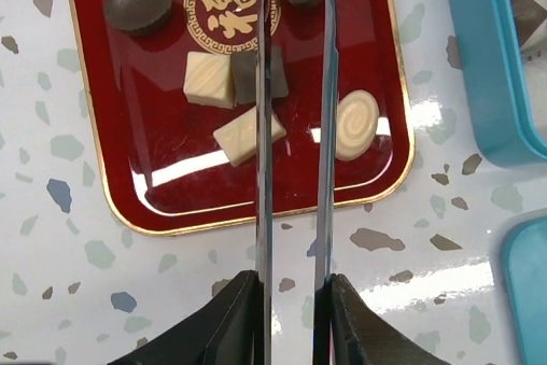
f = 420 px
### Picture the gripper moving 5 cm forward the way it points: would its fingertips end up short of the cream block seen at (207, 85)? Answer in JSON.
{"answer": true}

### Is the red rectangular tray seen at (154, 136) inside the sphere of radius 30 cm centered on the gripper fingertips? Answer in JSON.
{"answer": true}

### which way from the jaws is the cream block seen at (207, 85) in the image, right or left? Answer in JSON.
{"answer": "left"}

